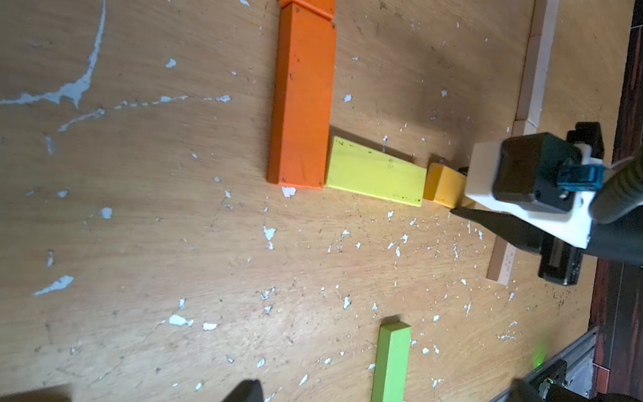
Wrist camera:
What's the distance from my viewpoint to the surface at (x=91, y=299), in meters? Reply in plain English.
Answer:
The z-distance from the camera to the surface at (x=91, y=299) is 0.156 meters.
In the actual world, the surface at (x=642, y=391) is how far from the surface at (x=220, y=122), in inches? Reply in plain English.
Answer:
Going straight from the surface at (x=642, y=391) to the surface at (x=220, y=122) covers 34.2 inches.
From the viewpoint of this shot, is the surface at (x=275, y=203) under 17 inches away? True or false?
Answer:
True.
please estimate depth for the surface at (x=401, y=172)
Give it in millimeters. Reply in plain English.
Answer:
The estimated depth of the surface at (x=401, y=172) from the camera is 230 millimeters.
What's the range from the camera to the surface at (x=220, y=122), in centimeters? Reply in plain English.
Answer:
The surface at (x=220, y=122) sits 17.7 centimeters from the camera.
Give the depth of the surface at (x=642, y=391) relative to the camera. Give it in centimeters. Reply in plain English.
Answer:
The surface at (x=642, y=391) appears at a camera distance of 53.6 centimeters.
